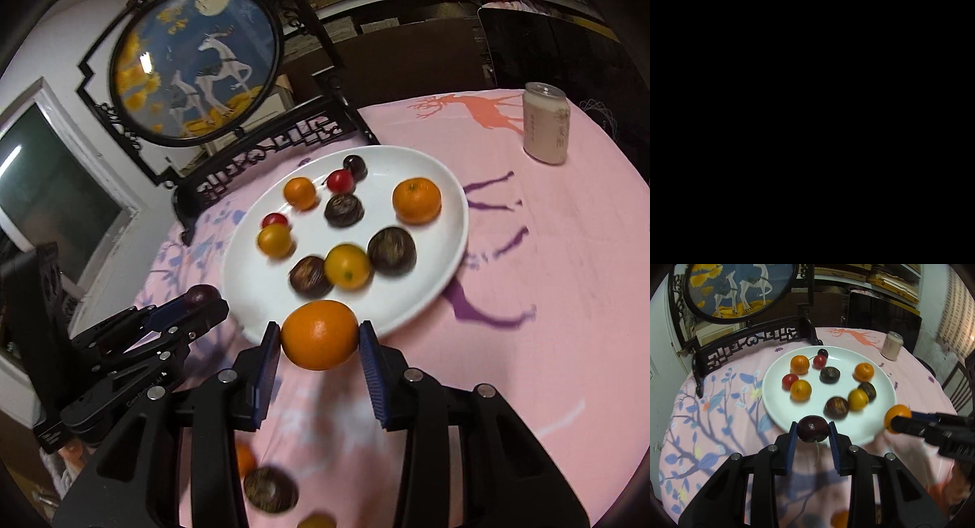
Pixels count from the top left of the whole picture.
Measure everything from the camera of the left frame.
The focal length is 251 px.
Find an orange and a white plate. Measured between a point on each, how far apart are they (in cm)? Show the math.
Orange: at (320, 335), depth ≈ 11.0 cm
White plate: at (447, 228), depth ≈ 19.0 cm
Difference across the image ≈ 12.3 cm
Depth difference = 19.0 - 11.0 = 8.0 cm
Straight-line distance = sqrt(difference across the image^2 + depth difference^2) = sqrt(12.3^2 + 8.0^2) = 14.7 cm
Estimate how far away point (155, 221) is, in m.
1.114
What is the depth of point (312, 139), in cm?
39.4
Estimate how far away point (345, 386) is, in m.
0.169
